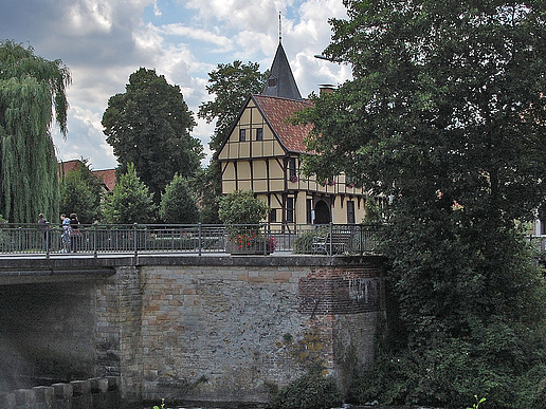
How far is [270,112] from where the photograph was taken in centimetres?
3728

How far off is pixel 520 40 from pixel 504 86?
1127 millimetres

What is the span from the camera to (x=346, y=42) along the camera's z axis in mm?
21085

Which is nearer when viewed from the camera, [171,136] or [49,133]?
[49,133]

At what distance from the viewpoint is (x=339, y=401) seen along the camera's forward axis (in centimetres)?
1935

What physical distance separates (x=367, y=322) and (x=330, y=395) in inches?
87.6

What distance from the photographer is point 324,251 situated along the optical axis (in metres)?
20.7

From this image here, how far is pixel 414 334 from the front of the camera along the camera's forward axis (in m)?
20.5

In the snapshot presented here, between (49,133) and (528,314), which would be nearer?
(528,314)

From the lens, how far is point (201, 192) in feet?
142

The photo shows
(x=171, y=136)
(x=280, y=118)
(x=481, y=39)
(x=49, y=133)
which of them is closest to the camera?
(x=481, y=39)

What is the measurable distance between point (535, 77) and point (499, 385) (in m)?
7.03

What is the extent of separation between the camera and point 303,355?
19.4 metres

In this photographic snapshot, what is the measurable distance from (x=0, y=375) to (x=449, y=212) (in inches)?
459

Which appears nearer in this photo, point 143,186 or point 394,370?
point 394,370

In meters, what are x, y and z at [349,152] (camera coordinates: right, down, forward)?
(1.91, -1.29, 21.01)

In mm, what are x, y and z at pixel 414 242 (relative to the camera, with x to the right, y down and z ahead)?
(3427, 924, 20435)

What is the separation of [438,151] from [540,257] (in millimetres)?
9676

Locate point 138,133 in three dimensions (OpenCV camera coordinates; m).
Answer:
(-7.83, -4.11, 48.81)

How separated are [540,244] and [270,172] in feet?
40.7

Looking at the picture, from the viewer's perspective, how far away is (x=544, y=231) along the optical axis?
31.0 meters

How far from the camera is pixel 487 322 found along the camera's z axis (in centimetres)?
2038

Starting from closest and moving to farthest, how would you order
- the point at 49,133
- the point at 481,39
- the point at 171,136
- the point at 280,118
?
the point at 481,39 < the point at 49,133 < the point at 280,118 < the point at 171,136
